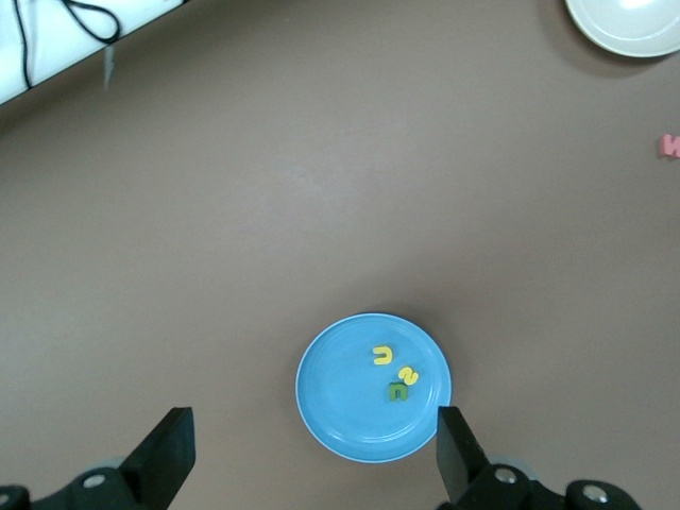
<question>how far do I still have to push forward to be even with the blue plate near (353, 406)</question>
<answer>around 36.7 centimeters</answer>
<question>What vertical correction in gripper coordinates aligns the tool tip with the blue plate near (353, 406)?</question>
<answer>down 16.5 centimeters</answer>
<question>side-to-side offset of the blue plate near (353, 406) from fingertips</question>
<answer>right 2.3 centimeters</answer>
